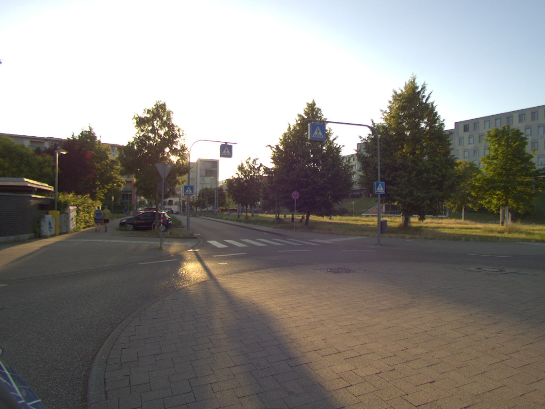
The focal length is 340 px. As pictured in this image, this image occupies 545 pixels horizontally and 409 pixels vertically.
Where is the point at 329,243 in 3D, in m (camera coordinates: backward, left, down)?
(-19.63, -3.30, 2.21)

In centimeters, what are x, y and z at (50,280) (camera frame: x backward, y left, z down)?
(-858, 556, 185)

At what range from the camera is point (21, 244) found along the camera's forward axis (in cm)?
1433

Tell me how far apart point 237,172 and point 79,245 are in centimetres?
3358

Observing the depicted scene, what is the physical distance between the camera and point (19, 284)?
8.10 meters

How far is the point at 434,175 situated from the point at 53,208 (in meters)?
22.4

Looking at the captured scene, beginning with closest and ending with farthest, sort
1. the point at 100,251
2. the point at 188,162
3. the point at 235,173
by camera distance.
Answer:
1. the point at 100,251
2. the point at 188,162
3. the point at 235,173

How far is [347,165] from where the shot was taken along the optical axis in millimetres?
29507

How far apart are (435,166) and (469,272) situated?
15203 millimetres

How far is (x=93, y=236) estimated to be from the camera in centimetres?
1967

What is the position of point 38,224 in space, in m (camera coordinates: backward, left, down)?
(-16.56, 11.31, 0.94)

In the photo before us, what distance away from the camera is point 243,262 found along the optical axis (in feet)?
39.1

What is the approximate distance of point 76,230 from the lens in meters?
21.8

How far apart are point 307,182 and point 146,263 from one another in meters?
18.2

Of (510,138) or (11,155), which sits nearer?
(11,155)

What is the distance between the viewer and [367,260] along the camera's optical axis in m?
11.5

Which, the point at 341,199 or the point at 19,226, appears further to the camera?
the point at 341,199

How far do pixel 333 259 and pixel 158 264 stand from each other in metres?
5.99

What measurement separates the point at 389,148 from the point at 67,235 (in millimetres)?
21064

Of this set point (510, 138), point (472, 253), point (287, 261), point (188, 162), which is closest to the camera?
point (287, 261)

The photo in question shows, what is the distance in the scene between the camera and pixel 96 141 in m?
42.2

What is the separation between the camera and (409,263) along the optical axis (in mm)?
10668

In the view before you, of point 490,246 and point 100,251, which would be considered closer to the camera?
point 100,251
